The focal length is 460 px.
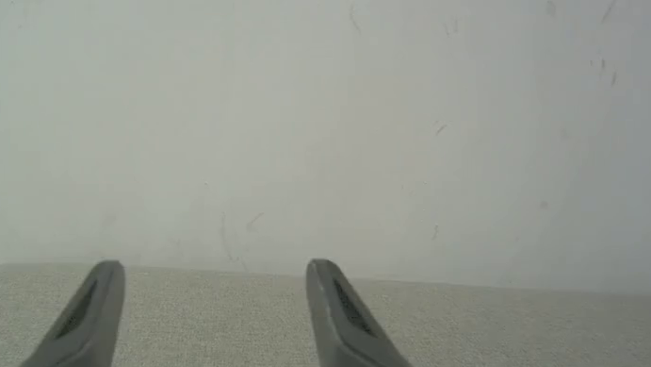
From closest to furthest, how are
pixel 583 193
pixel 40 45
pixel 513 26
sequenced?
1. pixel 40 45
2. pixel 513 26
3. pixel 583 193

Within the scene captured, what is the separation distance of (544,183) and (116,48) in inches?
20.48

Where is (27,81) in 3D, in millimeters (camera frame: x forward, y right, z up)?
(464, -322, 115)

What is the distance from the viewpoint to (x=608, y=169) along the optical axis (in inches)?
24.48

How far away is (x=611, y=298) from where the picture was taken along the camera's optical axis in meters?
0.47

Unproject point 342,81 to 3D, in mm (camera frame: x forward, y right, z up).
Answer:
(528, 15, 109)

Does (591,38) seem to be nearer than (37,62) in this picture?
No

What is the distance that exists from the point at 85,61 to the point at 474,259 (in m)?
0.53

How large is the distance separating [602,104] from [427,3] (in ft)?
0.78

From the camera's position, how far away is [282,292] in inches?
15.72

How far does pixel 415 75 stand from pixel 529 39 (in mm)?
122

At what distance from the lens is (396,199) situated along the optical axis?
1.939 feet

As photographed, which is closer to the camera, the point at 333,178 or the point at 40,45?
the point at 40,45

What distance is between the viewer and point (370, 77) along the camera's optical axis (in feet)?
1.75

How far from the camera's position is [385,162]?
22.52 inches

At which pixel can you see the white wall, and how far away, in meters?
(235,67), 0.502 meters

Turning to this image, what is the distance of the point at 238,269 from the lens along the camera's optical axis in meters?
0.59

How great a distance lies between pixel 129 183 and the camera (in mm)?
525
